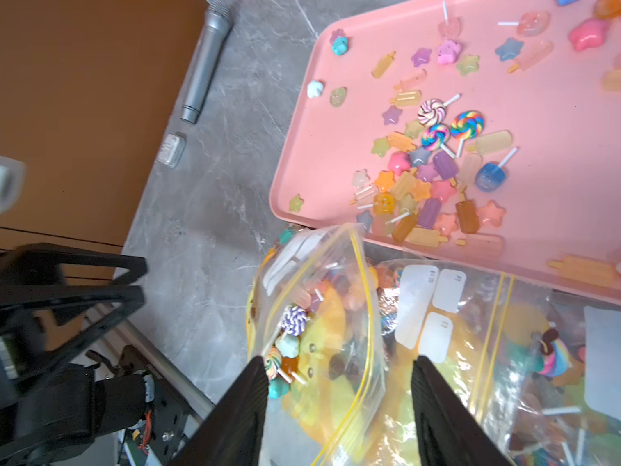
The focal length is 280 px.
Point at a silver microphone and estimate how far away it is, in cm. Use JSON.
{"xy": [217, 15], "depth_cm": 53.4}
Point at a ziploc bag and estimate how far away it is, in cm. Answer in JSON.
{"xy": [324, 425], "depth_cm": 21.8}
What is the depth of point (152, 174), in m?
0.592
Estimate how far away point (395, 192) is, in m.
0.284
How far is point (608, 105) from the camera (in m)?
0.210
